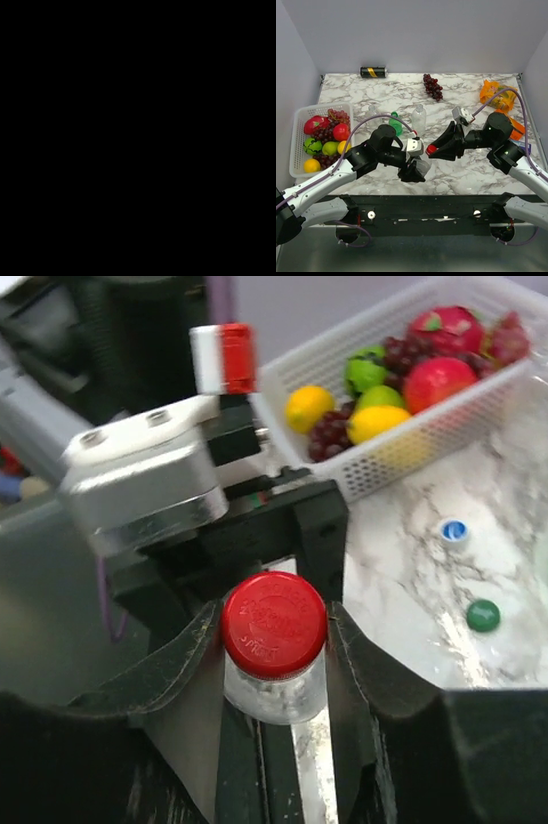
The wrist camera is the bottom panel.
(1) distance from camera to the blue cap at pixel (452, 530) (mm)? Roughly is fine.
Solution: 468 millimeters
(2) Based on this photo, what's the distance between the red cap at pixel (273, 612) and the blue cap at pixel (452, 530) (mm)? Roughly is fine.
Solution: 391 millimeters
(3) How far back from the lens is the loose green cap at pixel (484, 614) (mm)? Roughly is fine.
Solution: 405 millimeters
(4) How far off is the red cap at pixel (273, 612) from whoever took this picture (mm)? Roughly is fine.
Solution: 129 millimeters
